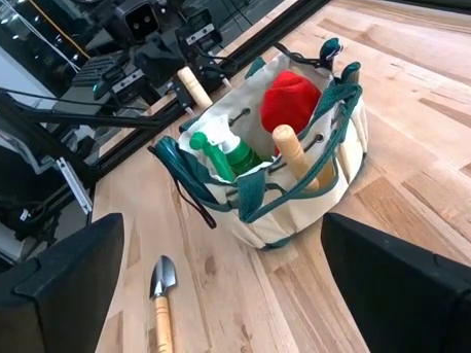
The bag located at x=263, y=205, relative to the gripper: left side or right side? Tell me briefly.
My answer: right.
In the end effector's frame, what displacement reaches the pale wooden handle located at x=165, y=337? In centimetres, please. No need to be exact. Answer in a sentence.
Go 5 centimetres left, 28 centimetres down and 21 centimetres forward.
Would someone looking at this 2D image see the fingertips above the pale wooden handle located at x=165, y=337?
Yes.
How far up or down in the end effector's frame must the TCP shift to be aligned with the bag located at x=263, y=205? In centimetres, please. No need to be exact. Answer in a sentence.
The up/down offset of the bag located at x=263, y=205 from the tool axis, in the tool frame, is 9 centimetres down.
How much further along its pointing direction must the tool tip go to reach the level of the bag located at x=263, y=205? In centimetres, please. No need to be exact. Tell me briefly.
18 centimetres.
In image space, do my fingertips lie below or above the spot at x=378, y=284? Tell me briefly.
The fingertips appear above the spot at x=378, y=284 in the frame.
